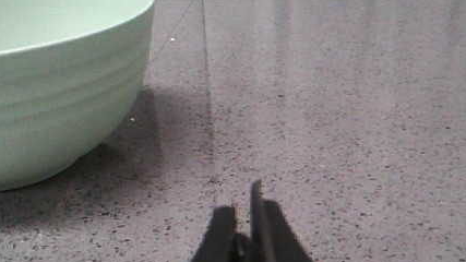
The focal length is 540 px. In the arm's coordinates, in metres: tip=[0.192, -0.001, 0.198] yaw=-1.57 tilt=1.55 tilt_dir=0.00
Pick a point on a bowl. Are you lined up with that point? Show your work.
Bowl: pixel (7, 83)
Spot straight below the gripper: below the image
Gap right in the image ≈ -0.105 m
Gap up in the image ≈ 0.123 m
Image right, in the arm's axes = (cos(yaw), sin(yaw)) = (cos(-1.57), sin(-1.57)) = (0.001, -1.000)
Image up, in the arm's axes = (-sin(yaw), cos(yaw)) = (1.000, 0.001)
Move = gap right × image right + gap up × image up = -0.105 × (0.001, -1.000) + 0.123 × (1.000, 0.001) = (0.123, 0.105) m
New position = tip + move = (0.192, -0.001) + (0.123, 0.105) = (0.315, 0.104) m
Length of the move = √(0.123² + 0.105²) = 0.162 m
Lined up (within 0.02 m)? 0.162 ≥ 0.02, so no
